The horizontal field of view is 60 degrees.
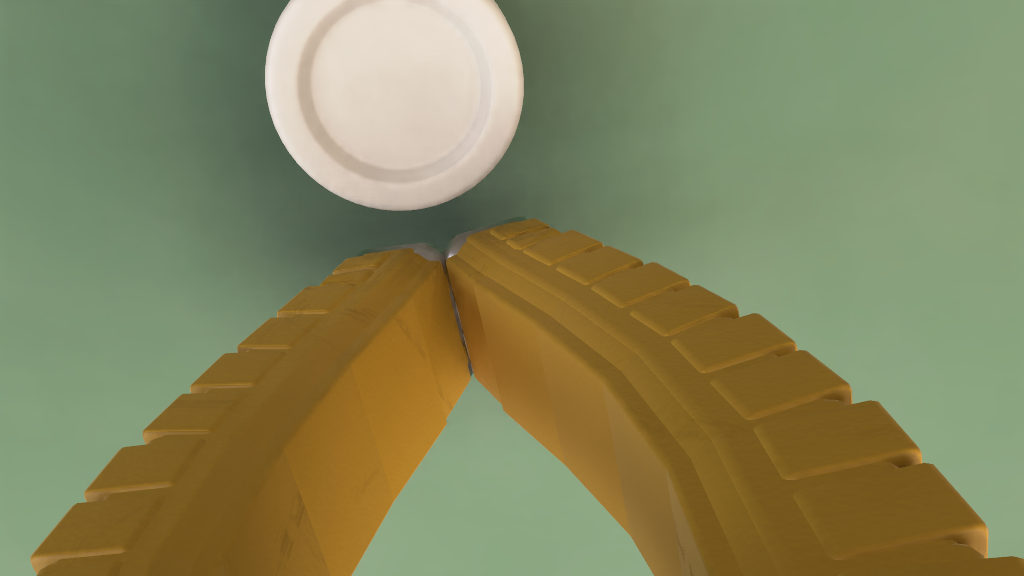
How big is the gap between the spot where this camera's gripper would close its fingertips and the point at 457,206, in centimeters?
2.5

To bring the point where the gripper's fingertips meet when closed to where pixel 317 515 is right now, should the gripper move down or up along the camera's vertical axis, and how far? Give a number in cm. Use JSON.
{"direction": "down", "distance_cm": 2.7}

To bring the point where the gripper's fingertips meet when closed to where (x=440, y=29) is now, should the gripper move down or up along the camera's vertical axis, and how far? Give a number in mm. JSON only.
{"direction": "up", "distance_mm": 43}

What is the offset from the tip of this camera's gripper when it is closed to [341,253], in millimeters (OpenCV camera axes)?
(-26, -11, 17)

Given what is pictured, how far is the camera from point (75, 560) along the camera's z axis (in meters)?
0.093

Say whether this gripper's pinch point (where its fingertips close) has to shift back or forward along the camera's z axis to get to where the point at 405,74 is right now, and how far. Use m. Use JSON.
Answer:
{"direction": "back", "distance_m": 0.029}

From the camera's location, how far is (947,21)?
0.175 metres

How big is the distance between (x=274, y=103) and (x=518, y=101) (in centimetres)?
3.8

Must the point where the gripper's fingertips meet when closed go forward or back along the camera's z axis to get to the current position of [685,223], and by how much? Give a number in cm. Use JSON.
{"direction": "forward", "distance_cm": 2.0}

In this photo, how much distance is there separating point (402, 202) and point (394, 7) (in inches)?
1.21

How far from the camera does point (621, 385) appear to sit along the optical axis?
4.20 inches

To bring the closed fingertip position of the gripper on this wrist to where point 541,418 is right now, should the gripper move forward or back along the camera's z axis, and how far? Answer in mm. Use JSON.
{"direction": "back", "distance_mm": 30}

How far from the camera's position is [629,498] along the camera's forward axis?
0.113 metres

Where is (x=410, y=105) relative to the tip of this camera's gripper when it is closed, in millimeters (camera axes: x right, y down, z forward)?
(-6, -32, -27)

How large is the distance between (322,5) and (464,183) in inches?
1.37

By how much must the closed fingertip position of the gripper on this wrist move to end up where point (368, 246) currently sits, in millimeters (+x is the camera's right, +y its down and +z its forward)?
(-20, -12, 17)

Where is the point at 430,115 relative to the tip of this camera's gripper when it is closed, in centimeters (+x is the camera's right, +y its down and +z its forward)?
(-0.3, -3.1, -2.7)

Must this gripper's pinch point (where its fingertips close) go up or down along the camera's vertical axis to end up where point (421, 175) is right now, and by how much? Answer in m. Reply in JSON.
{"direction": "up", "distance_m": 0.022}

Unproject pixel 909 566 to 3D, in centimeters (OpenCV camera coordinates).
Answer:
(3.1, 2.2, 6.9)

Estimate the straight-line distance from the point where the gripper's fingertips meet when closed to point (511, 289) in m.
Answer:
0.032
